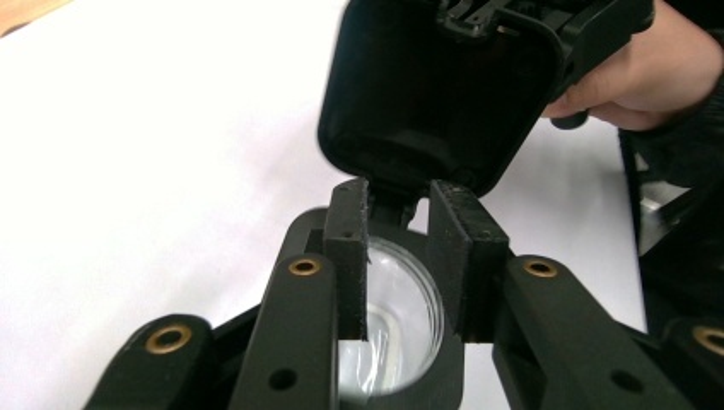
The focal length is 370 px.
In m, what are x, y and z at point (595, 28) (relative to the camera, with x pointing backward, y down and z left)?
(-0.160, -0.077, -0.101)

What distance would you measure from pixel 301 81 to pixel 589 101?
21.8 centimetres

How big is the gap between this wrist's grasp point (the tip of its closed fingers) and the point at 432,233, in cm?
1.3

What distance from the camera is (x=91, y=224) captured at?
8.25 inches

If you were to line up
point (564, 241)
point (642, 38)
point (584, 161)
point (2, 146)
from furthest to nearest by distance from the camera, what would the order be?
point (584, 161), point (564, 241), point (2, 146), point (642, 38)

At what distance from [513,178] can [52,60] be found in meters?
0.37

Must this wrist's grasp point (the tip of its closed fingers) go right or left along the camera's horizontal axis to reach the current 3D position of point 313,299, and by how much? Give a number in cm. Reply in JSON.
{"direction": "left", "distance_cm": 1.8}

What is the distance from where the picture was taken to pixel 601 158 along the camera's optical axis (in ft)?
1.14

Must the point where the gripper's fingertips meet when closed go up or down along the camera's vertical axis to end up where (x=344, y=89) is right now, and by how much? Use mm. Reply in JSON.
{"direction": "up", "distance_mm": 43}

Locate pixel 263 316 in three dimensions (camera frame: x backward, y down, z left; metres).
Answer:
(-0.061, 0.018, 0.016)

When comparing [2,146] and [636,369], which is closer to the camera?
[636,369]

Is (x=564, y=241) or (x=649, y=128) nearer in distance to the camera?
(x=649, y=128)

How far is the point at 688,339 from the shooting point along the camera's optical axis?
6.0 centimetres

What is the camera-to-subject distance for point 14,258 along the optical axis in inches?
7.53

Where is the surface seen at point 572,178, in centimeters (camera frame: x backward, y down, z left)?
(-32.1, -2.3, -18.4)

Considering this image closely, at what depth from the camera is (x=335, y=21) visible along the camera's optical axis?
0.38m

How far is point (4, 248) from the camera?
193 millimetres

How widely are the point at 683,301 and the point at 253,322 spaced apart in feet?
1.44

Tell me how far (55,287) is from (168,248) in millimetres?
54

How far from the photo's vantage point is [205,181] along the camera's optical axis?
0.24 metres

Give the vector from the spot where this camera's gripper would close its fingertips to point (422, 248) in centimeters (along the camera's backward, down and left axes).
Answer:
(-3.4, 1.5, -1.4)

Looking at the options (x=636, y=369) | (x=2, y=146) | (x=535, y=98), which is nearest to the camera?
(x=636, y=369)

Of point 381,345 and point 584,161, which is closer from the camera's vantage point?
point 381,345

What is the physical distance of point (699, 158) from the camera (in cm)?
22.9

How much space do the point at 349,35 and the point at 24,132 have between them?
0.789 ft

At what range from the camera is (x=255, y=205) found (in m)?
0.24

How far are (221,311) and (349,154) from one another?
0.12 meters
